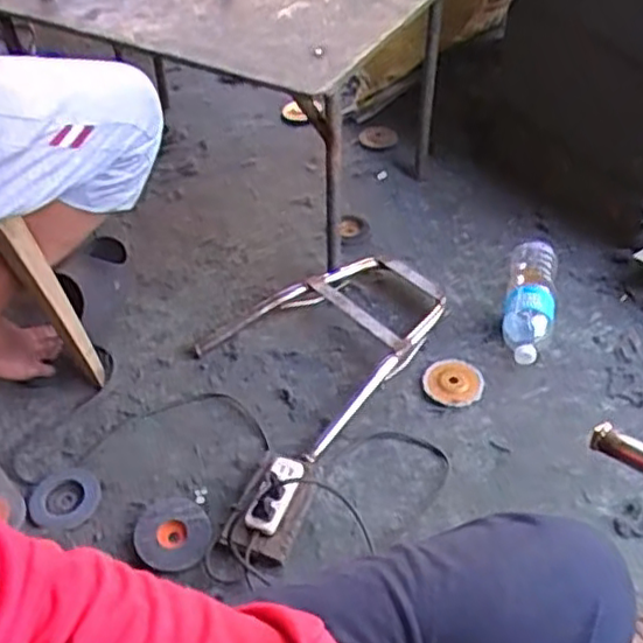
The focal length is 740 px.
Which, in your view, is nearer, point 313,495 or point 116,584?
point 116,584

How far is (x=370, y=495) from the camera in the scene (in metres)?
1.033

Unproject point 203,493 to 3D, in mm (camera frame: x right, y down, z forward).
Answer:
(-168, 245, 1052)

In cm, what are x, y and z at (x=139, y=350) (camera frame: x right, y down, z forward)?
(-31.1, 5.0, 126.6)

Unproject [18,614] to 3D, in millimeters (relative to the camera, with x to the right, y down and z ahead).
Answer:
(-134, 129, 325)

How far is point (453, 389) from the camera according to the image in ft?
3.758

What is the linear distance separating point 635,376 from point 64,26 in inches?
41.01

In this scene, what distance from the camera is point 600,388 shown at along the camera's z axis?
3.680ft

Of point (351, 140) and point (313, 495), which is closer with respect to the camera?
point (313, 495)

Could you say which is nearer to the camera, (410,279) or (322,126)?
(322,126)

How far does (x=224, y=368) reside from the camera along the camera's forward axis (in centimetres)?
122.2

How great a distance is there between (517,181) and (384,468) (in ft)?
2.155

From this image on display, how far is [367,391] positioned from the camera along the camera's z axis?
3.617 ft

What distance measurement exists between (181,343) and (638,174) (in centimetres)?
83.7

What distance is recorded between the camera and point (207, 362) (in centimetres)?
123.2

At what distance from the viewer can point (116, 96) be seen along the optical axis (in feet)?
3.051

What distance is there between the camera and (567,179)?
138.6 centimetres

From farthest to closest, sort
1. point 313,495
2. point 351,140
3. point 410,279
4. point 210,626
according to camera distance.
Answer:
point 351,140
point 410,279
point 313,495
point 210,626

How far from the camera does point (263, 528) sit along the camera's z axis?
38.20 inches

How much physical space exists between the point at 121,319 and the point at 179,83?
0.747 m

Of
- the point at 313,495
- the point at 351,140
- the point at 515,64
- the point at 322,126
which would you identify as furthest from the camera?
the point at 351,140

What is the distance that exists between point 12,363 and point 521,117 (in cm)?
101.2

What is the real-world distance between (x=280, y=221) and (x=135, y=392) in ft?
1.536
